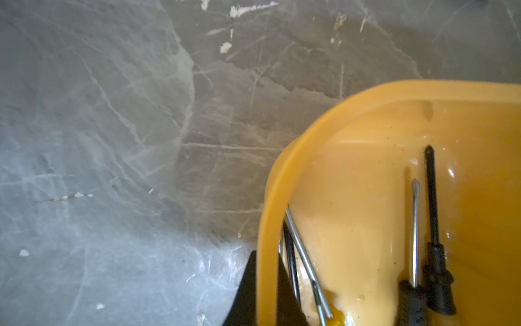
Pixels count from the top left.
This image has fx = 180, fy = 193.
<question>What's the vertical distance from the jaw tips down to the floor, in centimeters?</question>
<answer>1.9</answer>
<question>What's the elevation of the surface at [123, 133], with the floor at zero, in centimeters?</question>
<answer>0.0</answer>
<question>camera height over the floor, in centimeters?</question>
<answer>10.8</answer>
